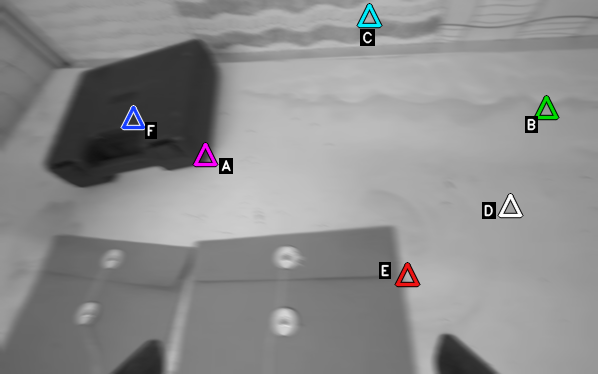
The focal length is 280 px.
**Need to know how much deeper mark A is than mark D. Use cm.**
11.0

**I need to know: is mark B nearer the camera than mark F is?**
yep

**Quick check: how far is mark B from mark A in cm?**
42.5

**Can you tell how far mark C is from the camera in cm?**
41.0

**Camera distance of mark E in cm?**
28.4

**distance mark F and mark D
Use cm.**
47.2

